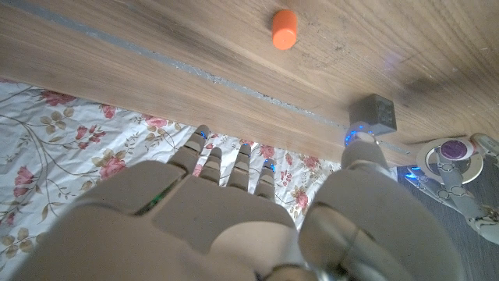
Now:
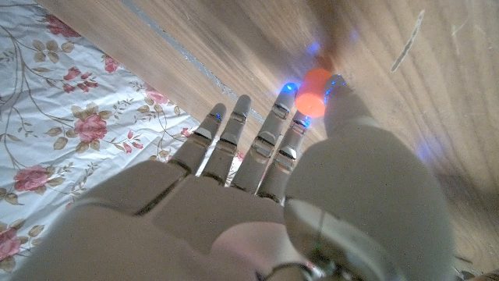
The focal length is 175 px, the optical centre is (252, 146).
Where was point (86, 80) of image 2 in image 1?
[94, 132]
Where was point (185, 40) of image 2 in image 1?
[173, 51]
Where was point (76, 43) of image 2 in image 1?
[73, 106]
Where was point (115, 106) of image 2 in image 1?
[125, 144]
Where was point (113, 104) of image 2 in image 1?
[123, 143]
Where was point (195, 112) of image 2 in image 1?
[194, 120]
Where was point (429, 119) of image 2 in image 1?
[369, 19]
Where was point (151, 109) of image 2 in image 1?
[156, 134]
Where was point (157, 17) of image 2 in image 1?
[146, 42]
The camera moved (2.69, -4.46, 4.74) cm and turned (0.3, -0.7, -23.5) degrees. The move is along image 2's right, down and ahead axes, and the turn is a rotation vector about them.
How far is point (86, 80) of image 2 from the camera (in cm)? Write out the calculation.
In image 1: (94, 132)
Lens distortion: small
With the camera's turn undone = (94, 132) rotated by (-0.3, 0.7, 23.5) degrees = (116, 72)
Shift in x = 116 − 86 = 30 px
Pixels from centre = 116 − 252 = -136 px
Depth = (focal length × move right − pixels from centre × move ahead) ÷ shift = (175 × 2.69 − (-136) × 4.74) ÷ 30 = (470.75 − (-644.64)) ÷ 30 = 1115.39 ÷ 30 = 37.2 cm
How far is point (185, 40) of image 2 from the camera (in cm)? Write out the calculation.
In image 1: (173, 51)
Lens distortion: small, but non-square pixels can throw off triangulation
Depth ≈ 20.6 cm
